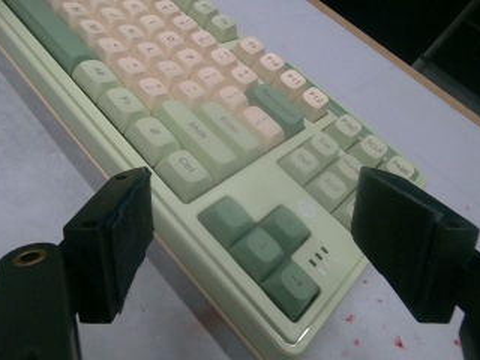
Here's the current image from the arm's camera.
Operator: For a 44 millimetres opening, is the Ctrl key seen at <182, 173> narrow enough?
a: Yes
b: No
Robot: a
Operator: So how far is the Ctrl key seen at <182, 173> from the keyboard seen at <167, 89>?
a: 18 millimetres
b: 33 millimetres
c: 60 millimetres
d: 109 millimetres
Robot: c
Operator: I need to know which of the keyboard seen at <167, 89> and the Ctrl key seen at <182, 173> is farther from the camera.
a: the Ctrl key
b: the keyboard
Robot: b
